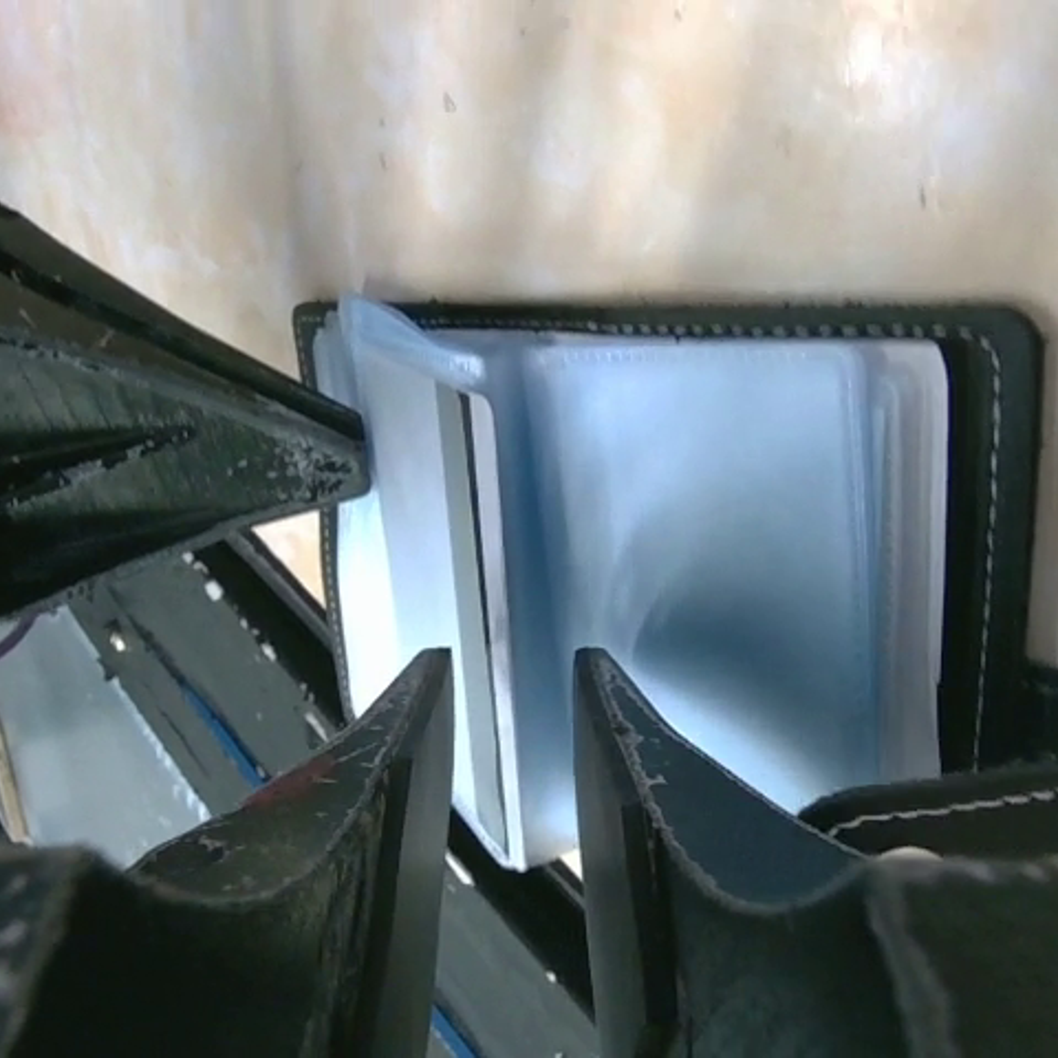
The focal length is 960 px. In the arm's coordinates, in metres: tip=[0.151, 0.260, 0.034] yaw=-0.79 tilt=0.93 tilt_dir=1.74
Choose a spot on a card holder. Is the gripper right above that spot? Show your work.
Card holder: pixel (1034, 792)
Going straight down, the gripper lands at: (551, 650)
Offset right in the picture: about 0.075 m
Offset up in the picture: about 0.016 m (as if seen from straight overhead; perspective puts the point's pixel below the landing spot)
Picture right, in the arm's axes = (cos(yaw), sin(yaw)) = (cos(-0.79), sin(-0.79)) = (0.704, -0.710)
Picture up, in the arm's axes = (-sin(yaw), cos(yaw)) = (0.710, 0.704)
Move = offset right * picture right + offset up * picture up = 0.075 * (0.704, -0.710) + 0.016 * (0.710, 0.704) = (0.064, -0.042) m
Goal = tip + move = (0.151, 0.260) + (0.064, -0.042) = (0.215, 0.218) m
Distance to move = sqrt(0.064^2 + (-0.042)^2) = 0.077 m
Lined up (within 0.02 m)? 0.077 >= 0.02, so no
